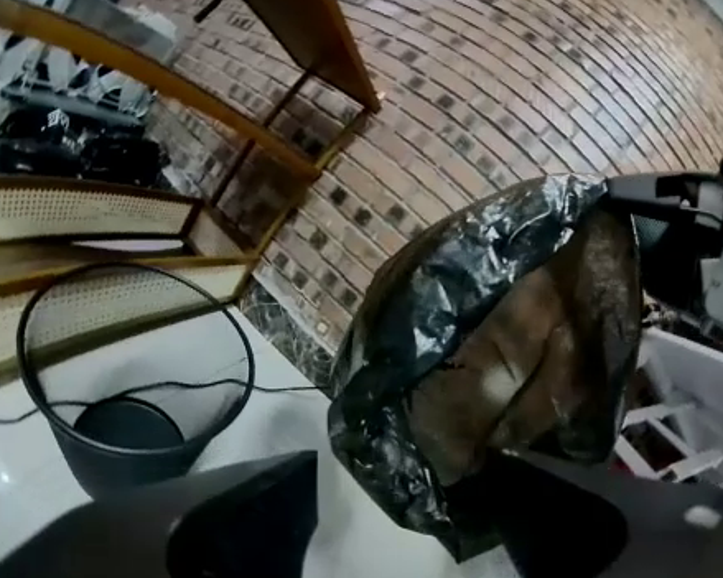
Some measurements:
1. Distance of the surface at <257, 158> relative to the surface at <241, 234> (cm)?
22.8 centimetres.
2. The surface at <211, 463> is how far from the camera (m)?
0.348 metres.
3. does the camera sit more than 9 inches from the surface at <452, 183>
Yes.
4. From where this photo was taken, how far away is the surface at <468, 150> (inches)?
21.4 inches.
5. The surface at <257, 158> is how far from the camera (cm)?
70.9 centimetres.
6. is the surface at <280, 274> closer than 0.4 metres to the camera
No.
